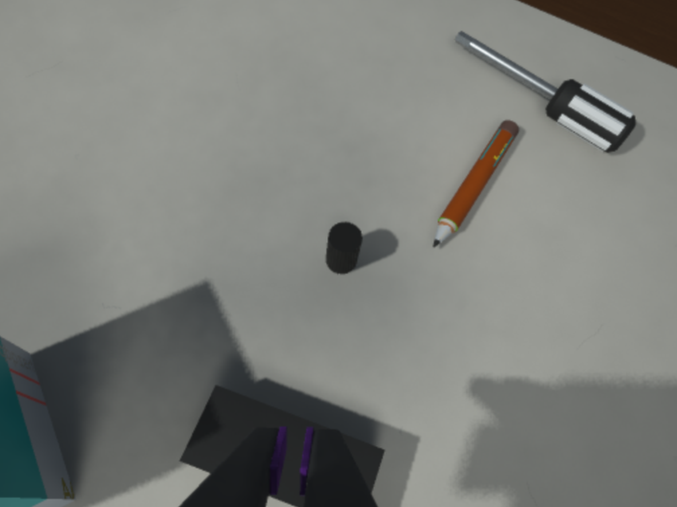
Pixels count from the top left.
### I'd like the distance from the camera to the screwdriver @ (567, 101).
29.2 centimetres

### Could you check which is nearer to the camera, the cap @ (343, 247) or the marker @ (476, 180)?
the cap

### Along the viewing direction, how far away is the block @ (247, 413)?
21.0 centimetres

